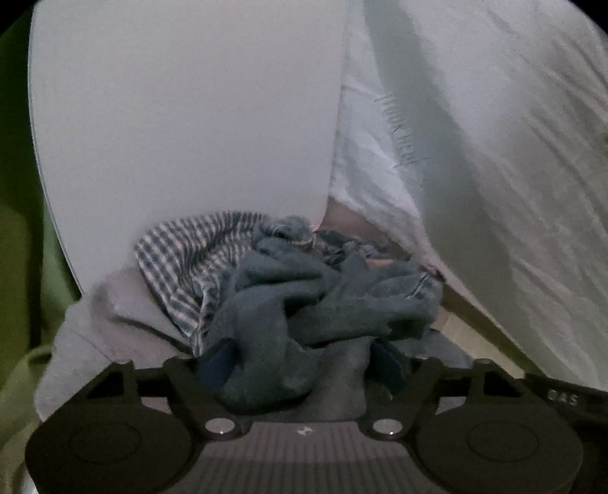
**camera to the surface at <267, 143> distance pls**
28.7 cm

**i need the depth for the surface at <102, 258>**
18.9 cm

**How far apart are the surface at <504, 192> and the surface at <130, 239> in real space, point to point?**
39.0 cm

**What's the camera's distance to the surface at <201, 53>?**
16.8 cm

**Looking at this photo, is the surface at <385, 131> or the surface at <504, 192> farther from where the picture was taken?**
The surface at <385, 131>

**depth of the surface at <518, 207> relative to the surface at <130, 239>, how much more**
5.1 cm

